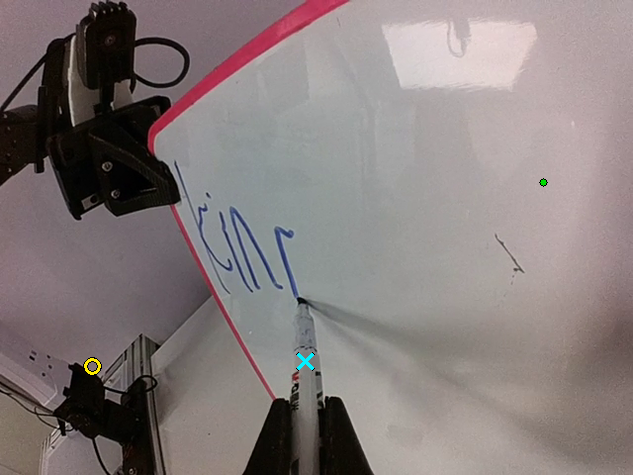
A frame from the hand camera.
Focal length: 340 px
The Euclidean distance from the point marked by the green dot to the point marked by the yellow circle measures 775 mm.
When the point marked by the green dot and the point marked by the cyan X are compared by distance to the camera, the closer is the point marked by the green dot.
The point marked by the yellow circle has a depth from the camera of 580 mm.
